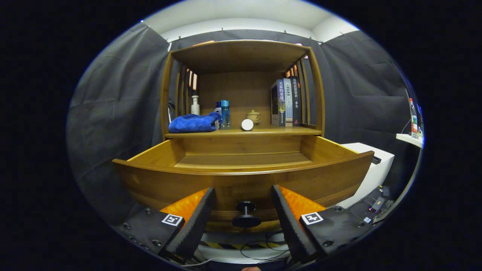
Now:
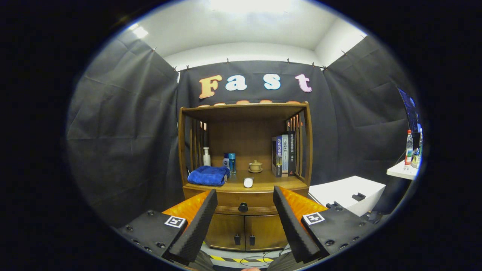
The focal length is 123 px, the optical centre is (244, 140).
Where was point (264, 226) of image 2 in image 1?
hidden
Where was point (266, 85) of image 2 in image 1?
hidden
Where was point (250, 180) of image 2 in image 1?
[249, 121]
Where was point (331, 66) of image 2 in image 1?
[328, 42]
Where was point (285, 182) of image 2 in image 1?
[290, 129]
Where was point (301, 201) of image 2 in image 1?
on the gripper
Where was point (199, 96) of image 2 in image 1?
hidden
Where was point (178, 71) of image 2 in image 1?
[170, 42]
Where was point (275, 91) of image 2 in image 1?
hidden
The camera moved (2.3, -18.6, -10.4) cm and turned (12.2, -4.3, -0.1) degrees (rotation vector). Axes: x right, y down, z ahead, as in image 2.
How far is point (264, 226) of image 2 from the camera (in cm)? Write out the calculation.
Same point in image 1: hidden, so can't triangulate
Depth ≈ 44.5 cm
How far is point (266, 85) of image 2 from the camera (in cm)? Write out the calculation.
Same point in image 1: hidden, so can't triangulate
Depth ≈ 132.0 cm
